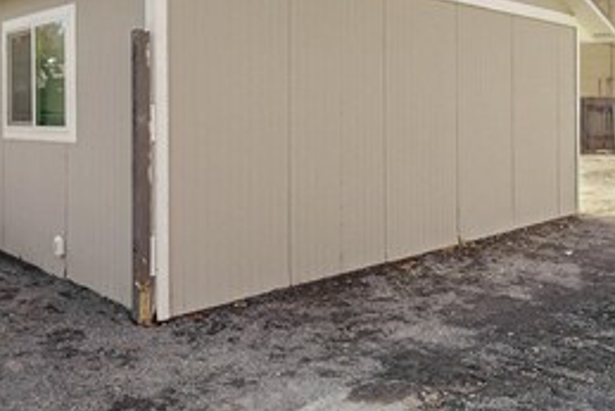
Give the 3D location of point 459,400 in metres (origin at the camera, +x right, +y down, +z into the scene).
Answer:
(0.68, 0.89, 3.45)

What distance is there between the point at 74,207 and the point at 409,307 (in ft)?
8.50

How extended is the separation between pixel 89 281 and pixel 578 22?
7535mm

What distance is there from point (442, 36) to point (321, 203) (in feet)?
7.98

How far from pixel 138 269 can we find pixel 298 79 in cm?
191

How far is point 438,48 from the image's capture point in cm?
656

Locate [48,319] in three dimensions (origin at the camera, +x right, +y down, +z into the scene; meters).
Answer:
(-1.73, 0.75, 4.18)

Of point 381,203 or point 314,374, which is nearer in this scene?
point 314,374

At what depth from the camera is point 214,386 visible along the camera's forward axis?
3.39m

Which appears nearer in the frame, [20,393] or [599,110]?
[20,393]

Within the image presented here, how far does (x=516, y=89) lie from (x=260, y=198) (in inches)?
172

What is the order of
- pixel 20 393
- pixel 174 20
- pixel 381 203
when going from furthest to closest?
pixel 381 203, pixel 174 20, pixel 20 393

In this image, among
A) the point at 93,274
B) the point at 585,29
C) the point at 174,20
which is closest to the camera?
the point at 174,20

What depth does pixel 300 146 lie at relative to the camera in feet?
16.6

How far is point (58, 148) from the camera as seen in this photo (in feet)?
16.1

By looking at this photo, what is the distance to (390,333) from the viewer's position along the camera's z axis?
4384mm

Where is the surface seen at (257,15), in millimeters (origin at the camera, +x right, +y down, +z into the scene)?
(-373, -1399, 4577)

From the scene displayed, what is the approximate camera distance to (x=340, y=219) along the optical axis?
18.3 feet

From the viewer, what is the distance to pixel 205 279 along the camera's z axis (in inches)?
177

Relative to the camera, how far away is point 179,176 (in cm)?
419

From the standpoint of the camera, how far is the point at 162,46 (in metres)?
3.94

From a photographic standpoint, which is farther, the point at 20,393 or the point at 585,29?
the point at 585,29

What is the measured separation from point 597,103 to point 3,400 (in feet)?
63.3
